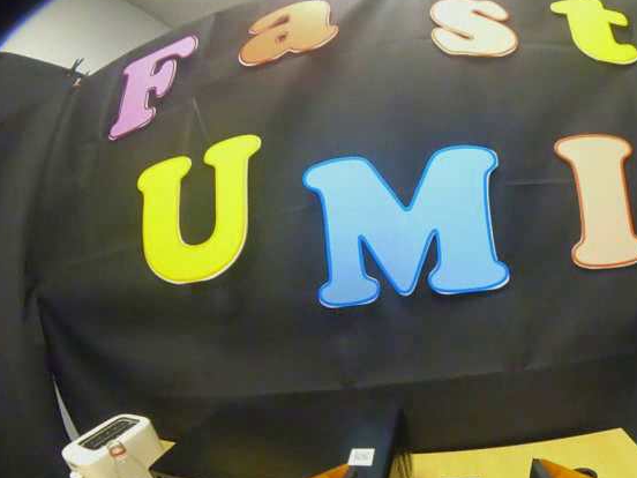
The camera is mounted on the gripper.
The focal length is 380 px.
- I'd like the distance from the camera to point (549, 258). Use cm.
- 51.7 centimetres
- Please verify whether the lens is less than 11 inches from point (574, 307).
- no
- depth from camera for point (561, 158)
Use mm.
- 525 millimetres
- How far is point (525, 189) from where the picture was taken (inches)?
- 21.2 inches
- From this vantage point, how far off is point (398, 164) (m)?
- 0.607 metres
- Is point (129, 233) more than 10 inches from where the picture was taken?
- yes
